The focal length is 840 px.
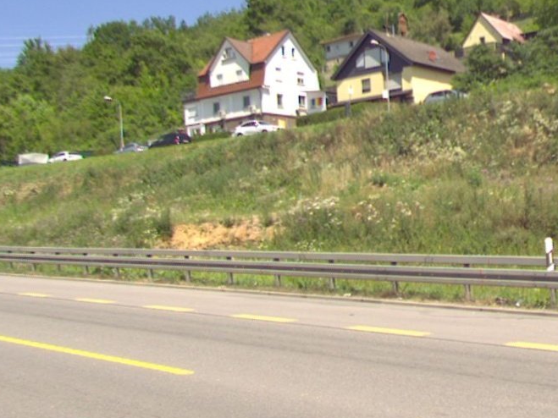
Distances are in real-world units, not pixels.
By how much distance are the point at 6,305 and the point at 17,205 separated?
56212mm

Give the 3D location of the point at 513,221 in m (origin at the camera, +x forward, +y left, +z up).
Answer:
(20.96, -5.98, -0.31)

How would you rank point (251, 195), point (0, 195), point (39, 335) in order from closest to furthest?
1. point (39, 335)
2. point (251, 195)
3. point (0, 195)

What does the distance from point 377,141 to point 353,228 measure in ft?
66.7

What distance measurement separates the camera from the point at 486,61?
71.7 m

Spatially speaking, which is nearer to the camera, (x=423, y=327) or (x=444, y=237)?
(x=423, y=327)

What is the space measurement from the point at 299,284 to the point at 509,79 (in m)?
55.5

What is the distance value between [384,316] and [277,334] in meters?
2.93

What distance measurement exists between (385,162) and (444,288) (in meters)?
23.7

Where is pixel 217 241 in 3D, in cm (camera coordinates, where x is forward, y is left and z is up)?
(3242, 217, -118)

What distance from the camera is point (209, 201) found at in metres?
48.4

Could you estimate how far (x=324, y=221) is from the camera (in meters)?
25.9

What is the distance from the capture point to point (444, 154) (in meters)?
40.5

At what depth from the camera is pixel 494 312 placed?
559 inches

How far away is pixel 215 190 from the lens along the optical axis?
4894cm

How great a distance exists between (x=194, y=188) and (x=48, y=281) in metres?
23.2

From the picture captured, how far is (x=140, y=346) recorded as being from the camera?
38.5ft

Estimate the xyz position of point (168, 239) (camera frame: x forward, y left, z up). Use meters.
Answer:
(33.82, 4.05, -1.15)

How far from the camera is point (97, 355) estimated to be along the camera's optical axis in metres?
11.1

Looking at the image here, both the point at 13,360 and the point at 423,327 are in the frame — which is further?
the point at 423,327

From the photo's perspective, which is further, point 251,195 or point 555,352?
point 251,195

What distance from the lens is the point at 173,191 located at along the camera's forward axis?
53.0m

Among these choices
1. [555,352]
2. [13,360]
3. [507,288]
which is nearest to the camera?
[555,352]
